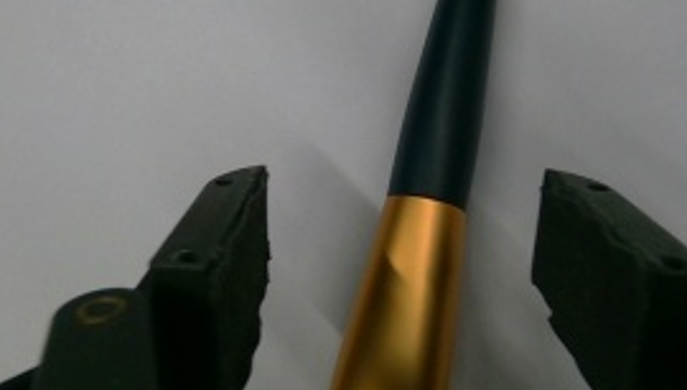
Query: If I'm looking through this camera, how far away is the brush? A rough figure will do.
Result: 11 cm
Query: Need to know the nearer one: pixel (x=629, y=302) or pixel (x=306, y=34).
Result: Pixel (x=629, y=302)
